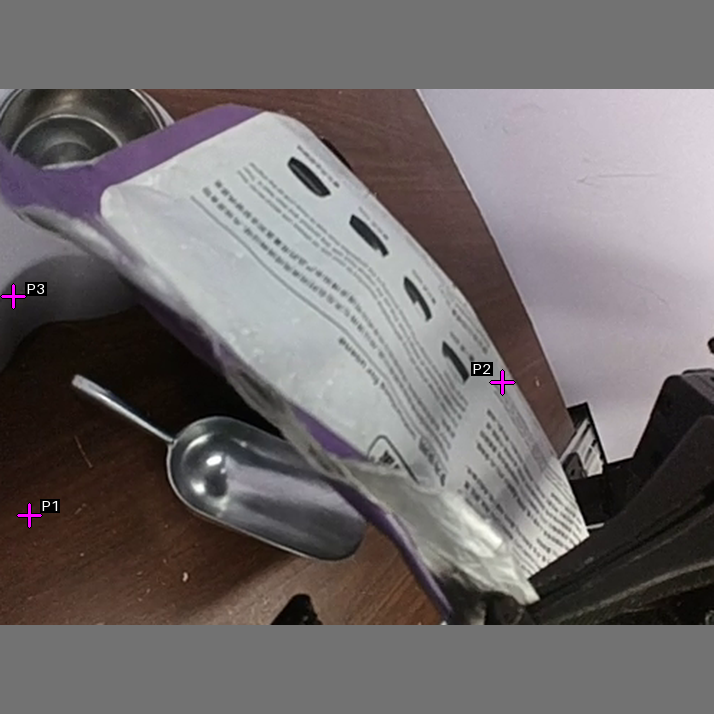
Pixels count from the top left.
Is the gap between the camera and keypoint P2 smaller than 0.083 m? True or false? False
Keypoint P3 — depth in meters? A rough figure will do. Approx. 0.19 m
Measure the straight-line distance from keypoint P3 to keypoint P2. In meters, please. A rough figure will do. Approx. 0.23 m
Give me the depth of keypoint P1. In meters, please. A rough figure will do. Approx. 0.19 m
